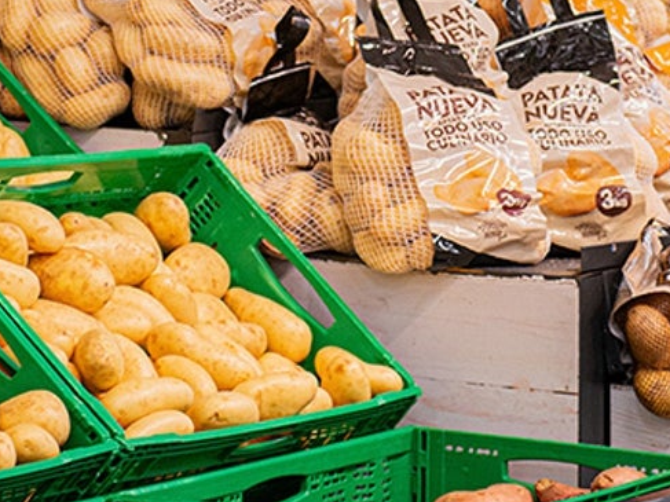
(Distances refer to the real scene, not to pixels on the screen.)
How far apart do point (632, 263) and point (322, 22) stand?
0.75 meters

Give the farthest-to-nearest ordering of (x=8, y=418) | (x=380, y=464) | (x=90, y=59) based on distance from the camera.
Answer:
(x=90, y=59) → (x=380, y=464) → (x=8, y=418)

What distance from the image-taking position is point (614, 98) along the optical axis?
3181 millimetres

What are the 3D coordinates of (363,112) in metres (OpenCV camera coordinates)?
(0.05, -0.22, 3.12)

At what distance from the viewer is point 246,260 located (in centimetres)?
309

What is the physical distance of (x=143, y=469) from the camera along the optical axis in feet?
8.40

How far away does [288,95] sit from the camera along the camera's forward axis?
11.1 feet

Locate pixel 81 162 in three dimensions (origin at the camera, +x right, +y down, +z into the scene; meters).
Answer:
(-0.38, -0.13, 2.95)

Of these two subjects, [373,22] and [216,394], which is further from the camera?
[373,22]

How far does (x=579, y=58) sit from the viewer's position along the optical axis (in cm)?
325

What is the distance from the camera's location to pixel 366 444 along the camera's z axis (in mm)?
2819

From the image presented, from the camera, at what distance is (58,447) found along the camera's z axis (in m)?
2.41

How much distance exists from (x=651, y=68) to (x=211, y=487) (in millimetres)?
1349

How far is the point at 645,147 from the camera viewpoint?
3.22m

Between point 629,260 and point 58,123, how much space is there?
40.5 inches

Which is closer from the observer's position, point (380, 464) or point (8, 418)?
point (8, 418)

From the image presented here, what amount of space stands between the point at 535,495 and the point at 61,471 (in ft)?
2.07

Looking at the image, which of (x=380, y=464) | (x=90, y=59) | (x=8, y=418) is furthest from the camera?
(x=90, y=59)

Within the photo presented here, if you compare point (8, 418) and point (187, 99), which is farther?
point (187, 99)

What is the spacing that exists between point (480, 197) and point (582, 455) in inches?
19.0

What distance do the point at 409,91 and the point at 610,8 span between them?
1.97 ft

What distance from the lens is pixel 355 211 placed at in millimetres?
3088

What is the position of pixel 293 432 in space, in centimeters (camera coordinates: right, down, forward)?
(-6, 25, 273)
